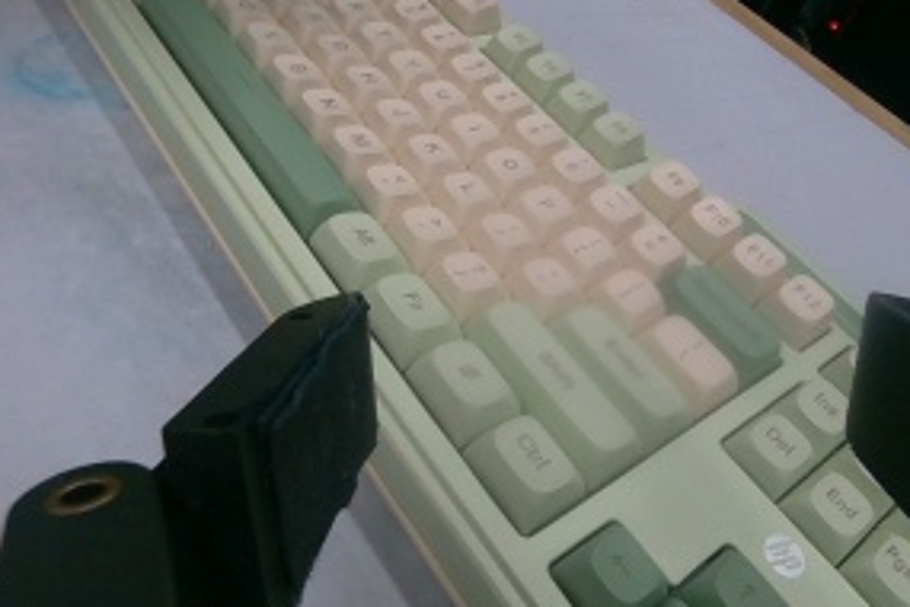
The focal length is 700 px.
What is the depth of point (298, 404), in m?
0.07
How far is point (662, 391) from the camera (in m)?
0.17
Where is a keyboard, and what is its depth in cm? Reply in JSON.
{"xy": [675, 551], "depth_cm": 14.9}
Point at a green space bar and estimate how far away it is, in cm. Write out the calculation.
Position in the image: (298, 174)
Edge pixels: (221, 120), (268, 86)
Span in pixels = √((268 - 221)² + (120 - 86)²) = 58 px
Real span ≈ 1.6 cm
Distance from the camera = focal length · real span / span in pixels = 700 · 1.6 / 58 = 19.3 cm
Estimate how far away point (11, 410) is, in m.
0.14
